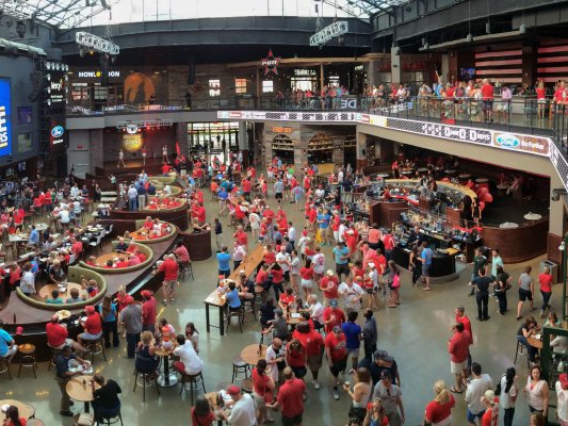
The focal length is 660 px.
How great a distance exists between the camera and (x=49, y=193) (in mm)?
27698

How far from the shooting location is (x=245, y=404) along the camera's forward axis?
907cm

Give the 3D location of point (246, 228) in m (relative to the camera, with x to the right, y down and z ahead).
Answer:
(-1.37, 0.57, 24.21)

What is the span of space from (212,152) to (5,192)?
59.5 ft

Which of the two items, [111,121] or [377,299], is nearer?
[377,299]

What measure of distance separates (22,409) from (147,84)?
36.9m

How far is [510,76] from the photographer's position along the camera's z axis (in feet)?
101

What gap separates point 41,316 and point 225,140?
3260 cm

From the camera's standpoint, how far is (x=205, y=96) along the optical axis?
4515cm

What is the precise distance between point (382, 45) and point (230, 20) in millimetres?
9247

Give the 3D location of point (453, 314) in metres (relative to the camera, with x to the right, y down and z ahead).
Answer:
(3.90, 2.34, 15.30)

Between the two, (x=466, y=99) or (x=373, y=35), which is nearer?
(x=466, y=99)

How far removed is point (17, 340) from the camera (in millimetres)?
12864

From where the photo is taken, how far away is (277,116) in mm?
37067

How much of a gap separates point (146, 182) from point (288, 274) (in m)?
11.9

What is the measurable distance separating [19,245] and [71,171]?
14005 millimetres

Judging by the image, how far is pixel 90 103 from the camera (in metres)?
40.8

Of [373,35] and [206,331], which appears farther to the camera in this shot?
[373,35]

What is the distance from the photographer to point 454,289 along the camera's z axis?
17.0 metres

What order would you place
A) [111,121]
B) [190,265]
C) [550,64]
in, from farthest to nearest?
[111,121], [550,64], [190,265]

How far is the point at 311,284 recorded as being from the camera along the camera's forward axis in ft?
51.8

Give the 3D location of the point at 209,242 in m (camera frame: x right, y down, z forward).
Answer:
(-2.36, 0.93, 20.83)

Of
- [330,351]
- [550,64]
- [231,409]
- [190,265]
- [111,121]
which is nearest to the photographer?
[231,409]
